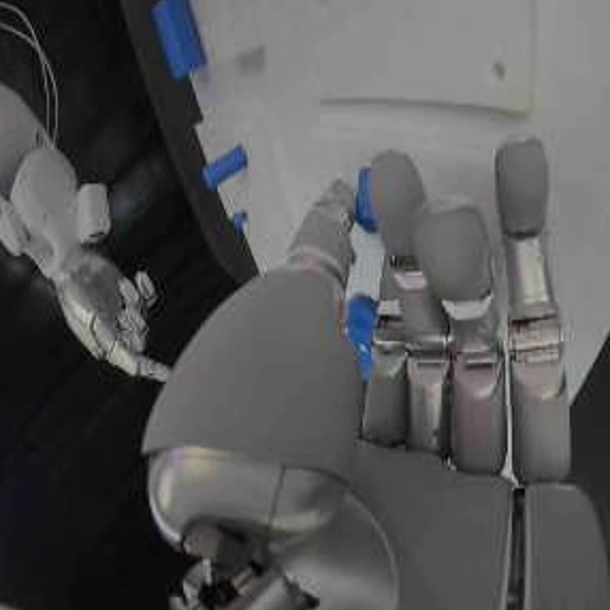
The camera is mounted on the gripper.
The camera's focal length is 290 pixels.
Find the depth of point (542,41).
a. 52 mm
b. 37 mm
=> a
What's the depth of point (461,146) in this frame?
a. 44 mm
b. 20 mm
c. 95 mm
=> c
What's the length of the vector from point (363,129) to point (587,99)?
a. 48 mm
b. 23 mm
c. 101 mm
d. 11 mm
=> c
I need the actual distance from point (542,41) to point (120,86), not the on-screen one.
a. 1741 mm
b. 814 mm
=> b
